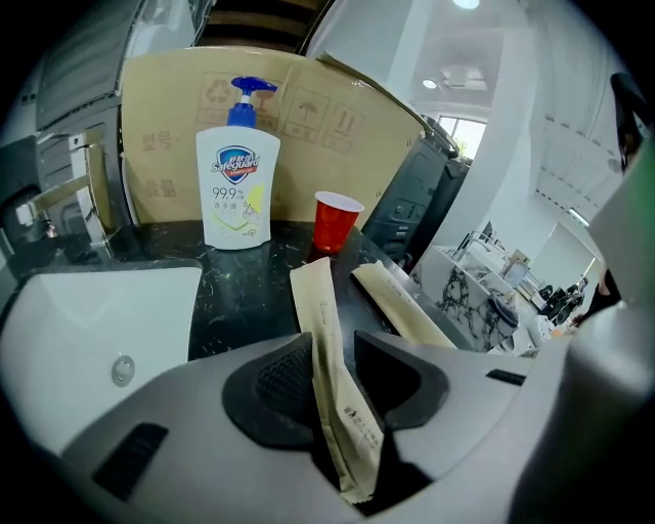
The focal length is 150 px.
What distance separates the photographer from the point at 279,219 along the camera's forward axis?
27.9 cm

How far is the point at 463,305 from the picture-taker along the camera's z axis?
17.80 inches

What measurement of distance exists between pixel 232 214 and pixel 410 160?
823 millimetres

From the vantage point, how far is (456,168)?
86.5cm

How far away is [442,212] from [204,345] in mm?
1443

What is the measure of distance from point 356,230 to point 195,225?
12.08 inches

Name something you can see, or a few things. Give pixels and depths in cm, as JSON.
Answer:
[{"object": "red cup", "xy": [335, 219], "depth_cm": 21.2}]

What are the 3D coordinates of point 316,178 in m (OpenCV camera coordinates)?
(-0.021, -0.141, 0.251)

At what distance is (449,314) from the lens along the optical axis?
19.59 inches

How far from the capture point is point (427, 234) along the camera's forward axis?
3.760ft

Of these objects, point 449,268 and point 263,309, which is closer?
point 263,309

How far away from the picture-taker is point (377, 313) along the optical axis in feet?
0.59

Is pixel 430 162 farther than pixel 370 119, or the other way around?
pixel 430 162

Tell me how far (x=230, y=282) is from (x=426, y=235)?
54.21 inches

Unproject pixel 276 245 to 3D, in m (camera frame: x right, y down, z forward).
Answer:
(-0.078, -0.021, 0.224)

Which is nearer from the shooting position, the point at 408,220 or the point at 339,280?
the point at 339,280

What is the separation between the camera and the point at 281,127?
6.80 inches

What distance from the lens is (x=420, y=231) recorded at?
115.8 cm
